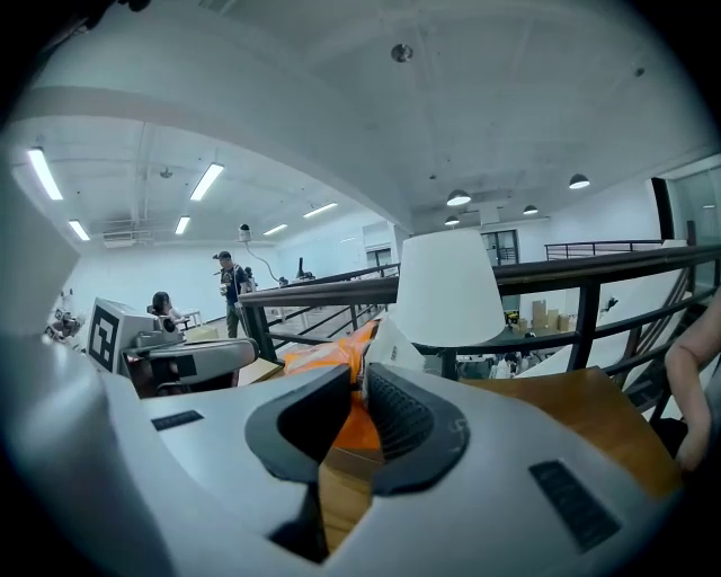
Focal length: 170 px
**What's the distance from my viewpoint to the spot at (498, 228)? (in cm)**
around 464.3 centimetres

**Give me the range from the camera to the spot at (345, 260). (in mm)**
around 5283 millimetres

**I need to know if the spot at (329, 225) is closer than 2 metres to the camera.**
no

